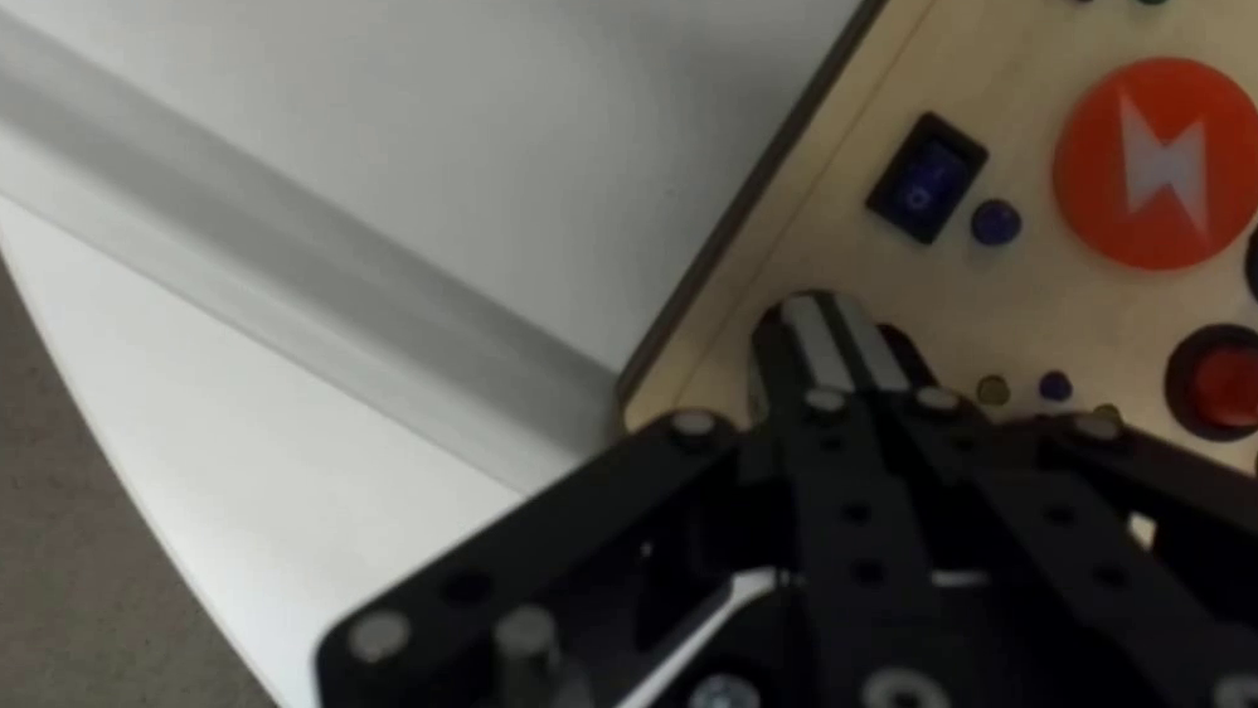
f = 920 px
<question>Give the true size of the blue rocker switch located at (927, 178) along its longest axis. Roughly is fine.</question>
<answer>2 cm</answer>
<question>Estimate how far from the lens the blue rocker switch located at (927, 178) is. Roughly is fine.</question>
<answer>17 cm</answer>
